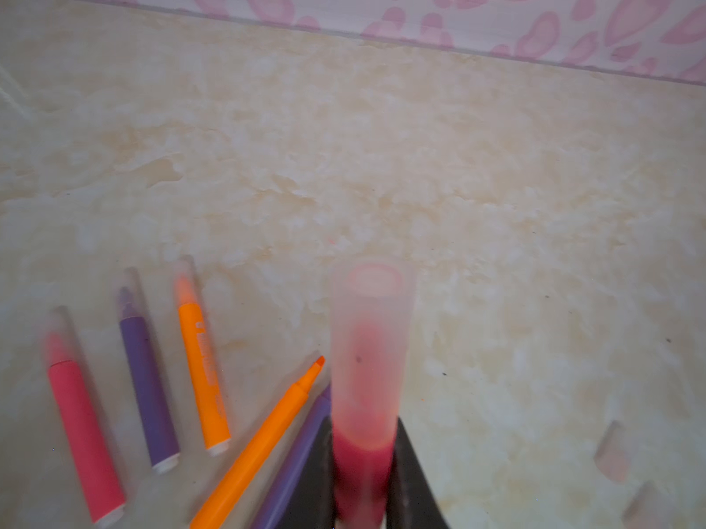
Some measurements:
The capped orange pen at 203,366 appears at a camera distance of 20.6 centimeters.
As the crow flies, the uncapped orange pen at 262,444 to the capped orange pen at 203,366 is 6.3 centimeters.
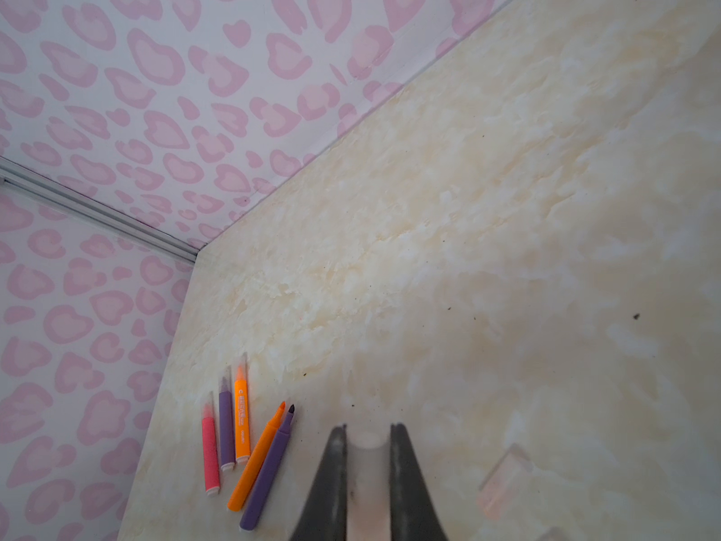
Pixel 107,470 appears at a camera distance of 58.7 centimeters.
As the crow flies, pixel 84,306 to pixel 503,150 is 80.8 centimeters.
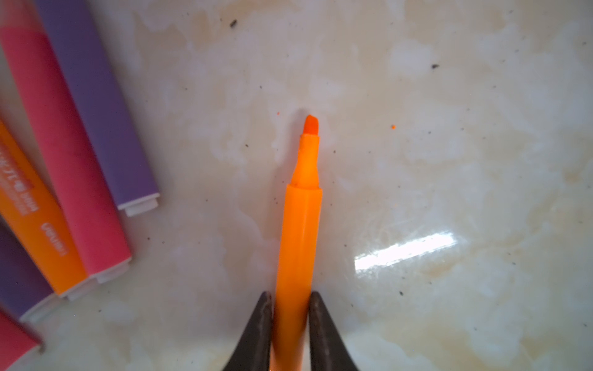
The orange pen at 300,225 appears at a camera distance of 8.1 centimeters.
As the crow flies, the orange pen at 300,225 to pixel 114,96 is 8.9 centimeters.
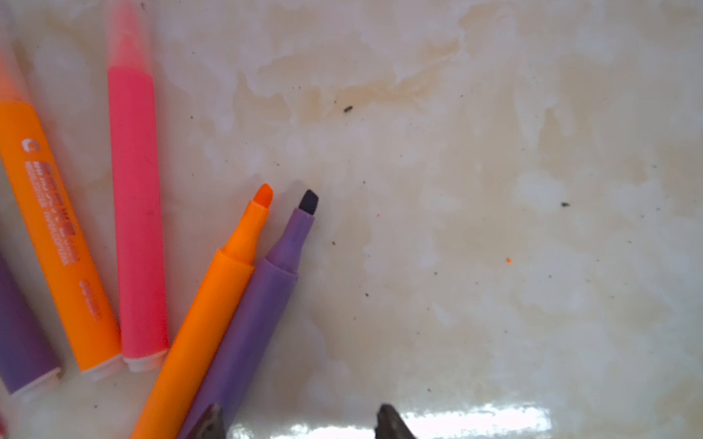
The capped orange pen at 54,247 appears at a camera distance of 9.8 centimeters.
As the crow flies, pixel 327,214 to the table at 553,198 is 8.0 centimeters.
